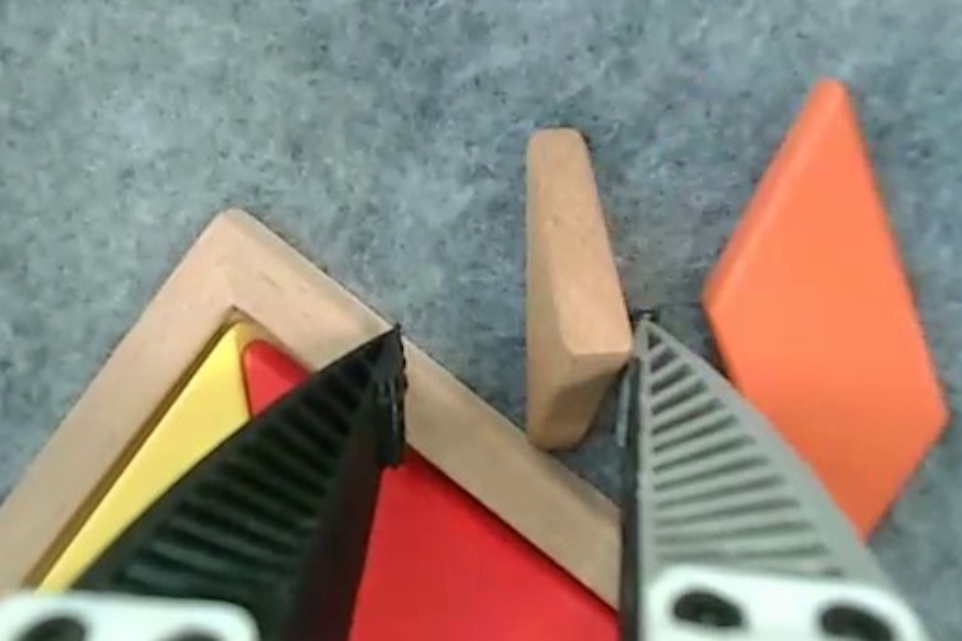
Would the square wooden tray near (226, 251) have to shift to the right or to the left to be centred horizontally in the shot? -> right
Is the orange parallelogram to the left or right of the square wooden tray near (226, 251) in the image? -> right
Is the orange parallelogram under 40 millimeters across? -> yep
